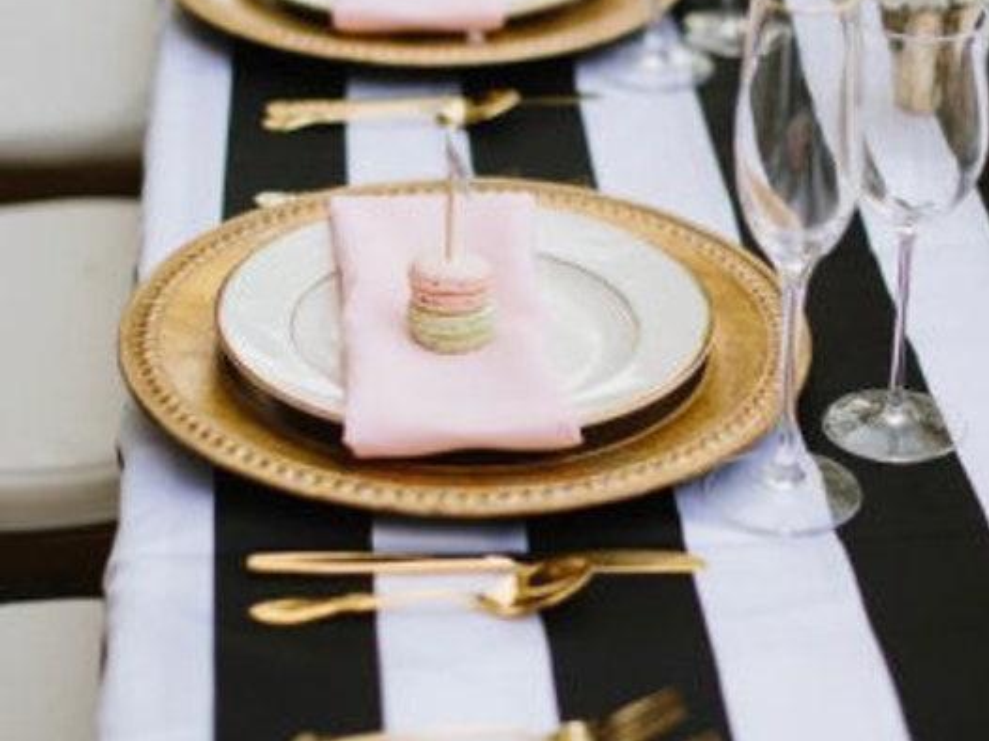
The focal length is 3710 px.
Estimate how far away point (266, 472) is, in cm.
164.8
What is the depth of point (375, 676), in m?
1.563
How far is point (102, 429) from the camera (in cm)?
208.3
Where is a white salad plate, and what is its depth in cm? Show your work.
Pixel: (581, 290)
Opposite edges: (217, 320), (709, 316)
Span in the image = sqrt((709 - 217)^2 + (320 - 316)^2) = 492 px
Actual span ≈ 23.5 cm
Depth = focal length * actual span / span in the image = 3710 * 23.5 / 492 = 177.2 cm
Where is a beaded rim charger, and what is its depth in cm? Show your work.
Pixel: (452, 484)
Opposite edges: (125, 377), (773, 388)
Span in the image = sqrt((773 - 125)^2 + (388 - 377)^2) = 648 px
Actual span ≈ 29.8 cm
Depth = focal length * actual span / span in the image = 3710 * 29.8 / 648 = 170.6 cm
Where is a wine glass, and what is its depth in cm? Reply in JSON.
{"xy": [794, 220], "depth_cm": 162.5}
